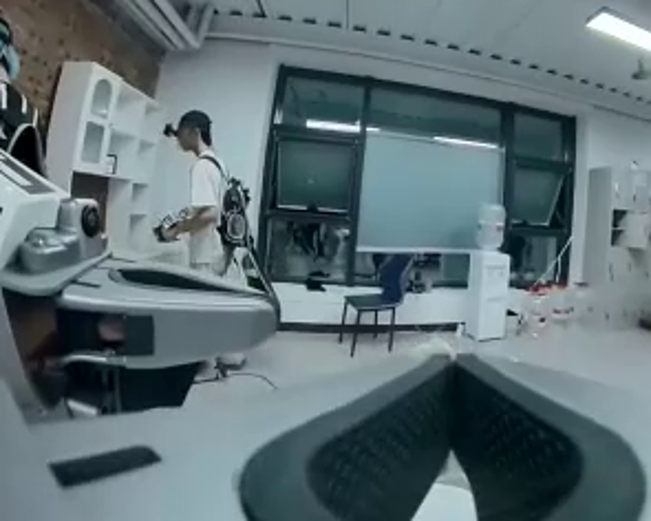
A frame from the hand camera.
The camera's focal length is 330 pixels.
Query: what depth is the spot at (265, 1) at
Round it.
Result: Roughly 248 centimetres
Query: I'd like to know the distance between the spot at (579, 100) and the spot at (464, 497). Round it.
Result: Roughly 395 centimetres
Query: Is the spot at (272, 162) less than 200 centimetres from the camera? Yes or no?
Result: No
